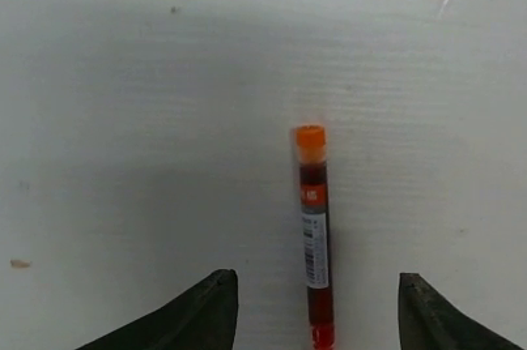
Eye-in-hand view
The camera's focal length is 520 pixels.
How far ahead along the tool axis is the red pen at (310, 136) from the TCP? A rough figure will do.
Answer: 2 inches.
